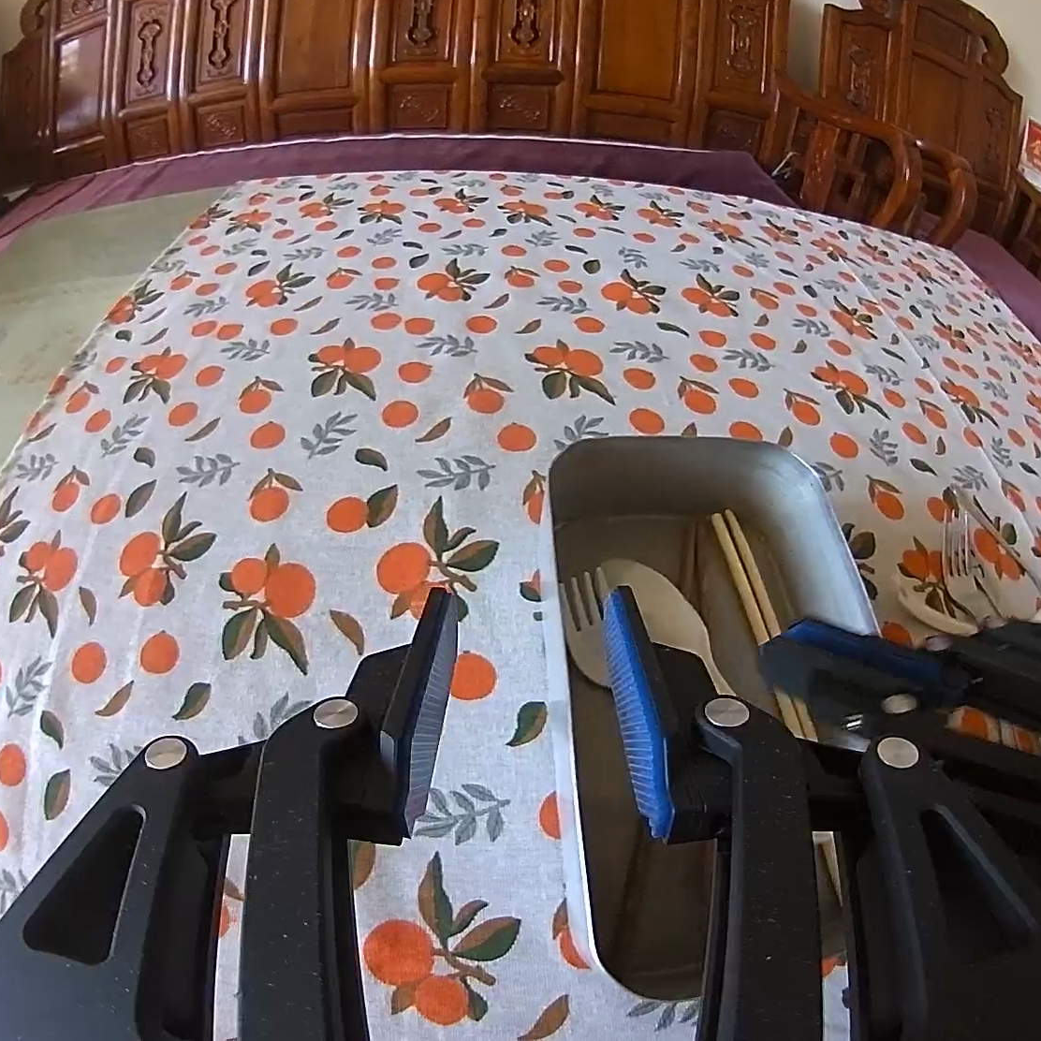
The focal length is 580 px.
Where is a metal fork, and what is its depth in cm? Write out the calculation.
Position in the image: (582, 594)
Endpoints: (584, 573), (584, 676)
Size in the image = 676 - 573 = 103 px
Actual size ~ 4.2 cm
Distance from the camera = focal length * actual size / size in the image = 580 * 4.2 / 103 = 23.7 cm
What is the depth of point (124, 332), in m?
0.361
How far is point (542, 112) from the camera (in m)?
1.084
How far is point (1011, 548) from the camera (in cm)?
27.9
